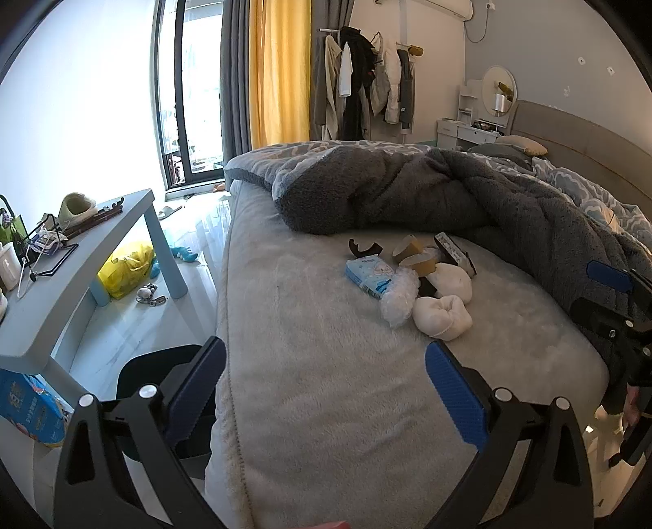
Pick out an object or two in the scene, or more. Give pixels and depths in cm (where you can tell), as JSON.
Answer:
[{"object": "bed", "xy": [326, 386], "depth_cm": 18.8}, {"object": "dark bin", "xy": [150, 374], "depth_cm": 38.6}, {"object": "blue box", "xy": [30, 407]}]

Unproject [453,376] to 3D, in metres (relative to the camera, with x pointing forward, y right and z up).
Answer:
(0.081, 0.050, -0.041)

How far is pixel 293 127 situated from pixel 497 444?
204.5cm

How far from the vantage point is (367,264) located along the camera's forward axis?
12.20 inches

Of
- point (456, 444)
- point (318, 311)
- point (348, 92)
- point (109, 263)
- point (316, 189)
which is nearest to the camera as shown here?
point (456, 444)

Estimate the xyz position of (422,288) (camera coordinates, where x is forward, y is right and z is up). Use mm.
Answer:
(287, 119, -22)

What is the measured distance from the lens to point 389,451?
0.142 m

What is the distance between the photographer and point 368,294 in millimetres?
290

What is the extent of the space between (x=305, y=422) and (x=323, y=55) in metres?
1.956

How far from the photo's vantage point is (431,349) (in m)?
0.104

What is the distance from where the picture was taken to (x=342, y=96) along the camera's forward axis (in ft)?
4.741

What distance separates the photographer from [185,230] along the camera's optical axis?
4.589 ft

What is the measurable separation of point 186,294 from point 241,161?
58.6cm

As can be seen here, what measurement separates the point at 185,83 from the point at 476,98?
272.8cm

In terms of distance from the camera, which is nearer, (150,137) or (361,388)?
(361,388)

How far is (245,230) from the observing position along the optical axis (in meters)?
0.436

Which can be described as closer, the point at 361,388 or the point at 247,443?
the point at 247,443

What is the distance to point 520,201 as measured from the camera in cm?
32.8
